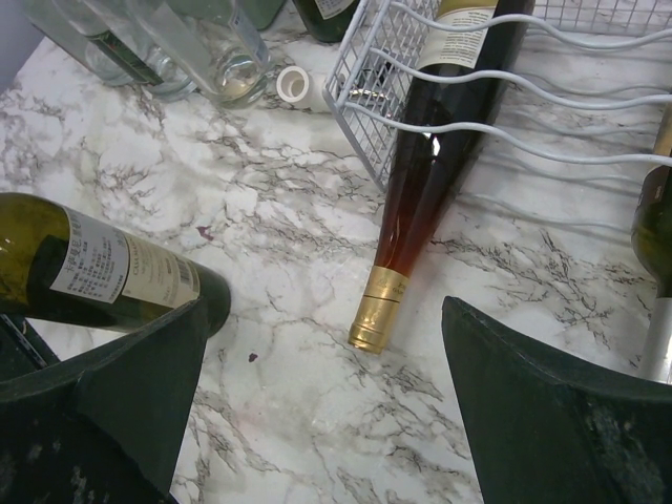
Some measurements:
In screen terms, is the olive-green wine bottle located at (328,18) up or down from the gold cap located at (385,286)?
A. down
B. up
B

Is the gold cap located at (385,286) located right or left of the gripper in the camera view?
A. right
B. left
A

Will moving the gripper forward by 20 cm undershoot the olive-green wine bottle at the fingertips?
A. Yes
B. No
A

